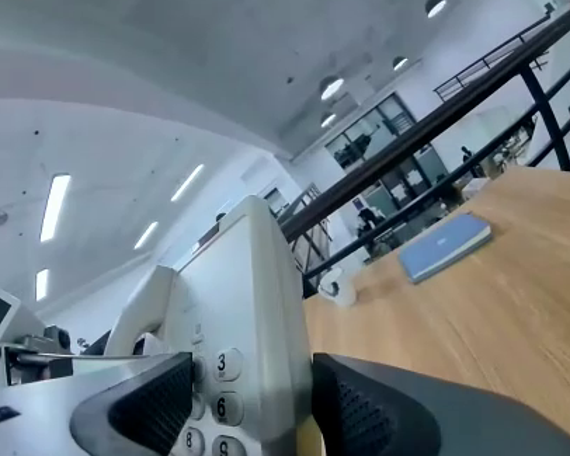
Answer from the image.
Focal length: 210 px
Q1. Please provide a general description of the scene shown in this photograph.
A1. The photograph shows a tilted view of a bright indoor space with white walls and ceiling lights. In the foreground, a white telephone with number keys is positioned between the dark-padded jaws of a gripper. A blue, book-like object and a small white item rest on a wooden surface beside a dark railing.

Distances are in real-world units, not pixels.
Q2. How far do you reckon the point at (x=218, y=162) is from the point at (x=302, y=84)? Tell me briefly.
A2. Close to 2.57 m.

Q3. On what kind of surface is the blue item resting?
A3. A light wooden tabletop.

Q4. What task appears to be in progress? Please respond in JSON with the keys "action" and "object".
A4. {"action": "gripping or handling", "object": "white telephone"}

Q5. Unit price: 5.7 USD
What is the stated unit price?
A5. The stated unit price is 5.7 USD.

